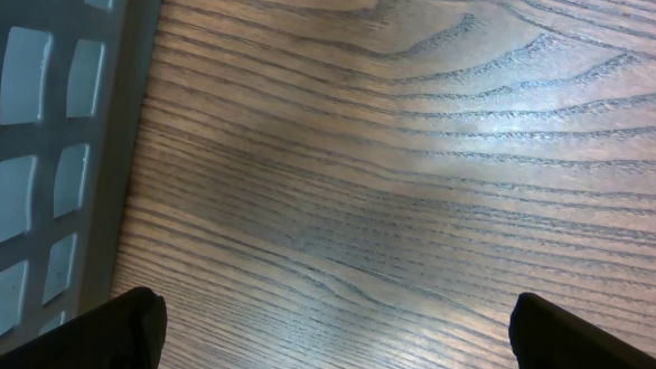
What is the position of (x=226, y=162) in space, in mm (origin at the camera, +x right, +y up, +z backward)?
(-48, 10, -175)

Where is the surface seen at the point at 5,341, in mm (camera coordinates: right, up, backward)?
(-107, -52, -121)

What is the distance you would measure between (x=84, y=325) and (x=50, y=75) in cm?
7.6

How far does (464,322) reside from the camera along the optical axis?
0.565 feet

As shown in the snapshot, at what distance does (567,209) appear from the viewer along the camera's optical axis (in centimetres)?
15.3

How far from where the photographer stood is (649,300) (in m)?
0.16

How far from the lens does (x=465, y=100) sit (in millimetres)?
151

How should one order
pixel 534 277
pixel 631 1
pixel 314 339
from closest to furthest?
pixel 631 1 < pixel 534 277 < pixel 314 339

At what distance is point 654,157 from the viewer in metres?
0.14

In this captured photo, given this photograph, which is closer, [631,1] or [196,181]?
[631,1]

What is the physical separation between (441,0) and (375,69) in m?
0.04

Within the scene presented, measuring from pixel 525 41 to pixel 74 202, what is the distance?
0.18 m

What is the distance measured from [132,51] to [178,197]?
0.07 m

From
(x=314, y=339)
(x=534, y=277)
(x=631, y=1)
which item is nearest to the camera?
(x=631, y=1)

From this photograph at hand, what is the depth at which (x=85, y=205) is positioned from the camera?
0.14 metres

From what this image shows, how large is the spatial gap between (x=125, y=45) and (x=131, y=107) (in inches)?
1.40

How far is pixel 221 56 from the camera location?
0.16 meters

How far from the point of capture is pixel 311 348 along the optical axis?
0.19 m

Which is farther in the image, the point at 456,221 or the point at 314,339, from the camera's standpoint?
the point at 314,339

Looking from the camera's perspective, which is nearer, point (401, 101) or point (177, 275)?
point (401, 101)

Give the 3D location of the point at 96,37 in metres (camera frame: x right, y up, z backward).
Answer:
(-0.075, 0.048, -0.118)

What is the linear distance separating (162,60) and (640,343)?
0.25 metres

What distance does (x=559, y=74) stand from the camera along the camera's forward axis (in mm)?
143
